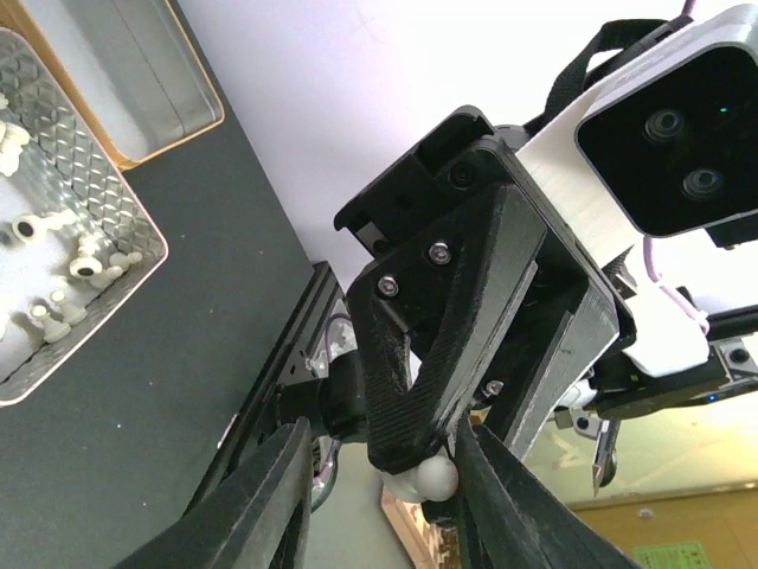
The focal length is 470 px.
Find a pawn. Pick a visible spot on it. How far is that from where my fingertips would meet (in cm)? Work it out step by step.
Where the fingertips would meet: at (383, 447), depth ~ 9.6 cm
Pawn: at (56, 331), depth ~ 29.4 cm
Forward = object depth - fingertip depth = 29.4 - 9.6 = 19.8 cm
Right of the fingertips ~ -20.8 cm
Down from the fingertips ~ -0.5 cm
Distance = sqrt(forward**2 + right**2 + down**2) = sqrt(19.8**2 + (-20.8)**2 + (-0.5)**2) = 28.7 cm
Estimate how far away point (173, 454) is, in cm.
37.6
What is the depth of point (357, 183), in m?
0.712
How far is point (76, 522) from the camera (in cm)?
29.0
